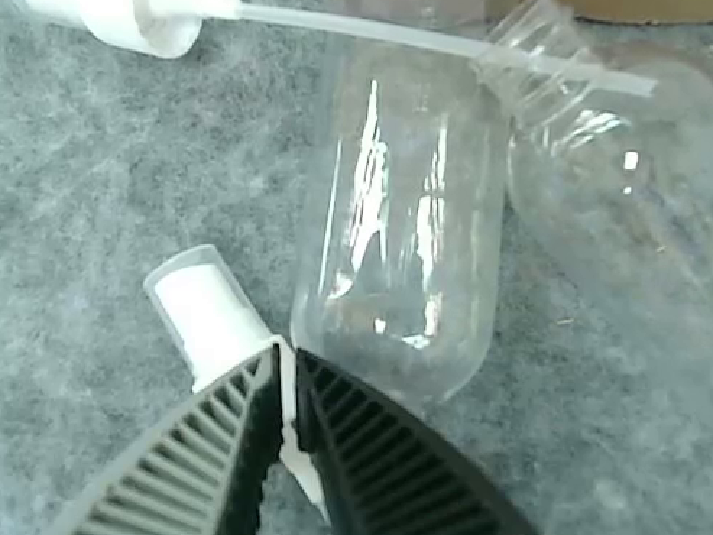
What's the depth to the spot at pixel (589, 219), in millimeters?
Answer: 151
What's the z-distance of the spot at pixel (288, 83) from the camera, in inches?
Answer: 6.5
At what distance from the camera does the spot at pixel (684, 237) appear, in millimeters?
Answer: 152
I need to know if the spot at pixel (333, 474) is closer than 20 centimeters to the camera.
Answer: Yes.
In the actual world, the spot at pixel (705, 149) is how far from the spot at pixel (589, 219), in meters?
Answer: 0.034
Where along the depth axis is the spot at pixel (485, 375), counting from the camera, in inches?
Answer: 5.9
